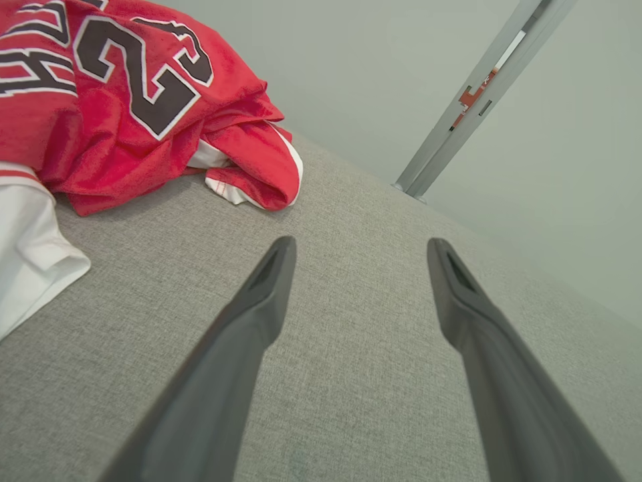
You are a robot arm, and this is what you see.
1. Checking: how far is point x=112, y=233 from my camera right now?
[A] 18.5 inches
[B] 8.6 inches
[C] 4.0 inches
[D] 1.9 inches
[B] 8.6 inches
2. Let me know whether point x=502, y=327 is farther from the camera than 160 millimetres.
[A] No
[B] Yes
[A] No
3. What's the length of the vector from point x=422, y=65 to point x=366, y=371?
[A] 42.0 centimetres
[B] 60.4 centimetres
[B] 60.4 centimetres
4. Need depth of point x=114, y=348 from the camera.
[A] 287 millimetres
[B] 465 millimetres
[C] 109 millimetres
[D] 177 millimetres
[D] 177 millimetres
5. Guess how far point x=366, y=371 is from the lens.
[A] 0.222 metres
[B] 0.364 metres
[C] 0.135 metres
[A] 0.222 metres
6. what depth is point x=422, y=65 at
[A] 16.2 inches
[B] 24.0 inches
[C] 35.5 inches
[B] 24.0 inches
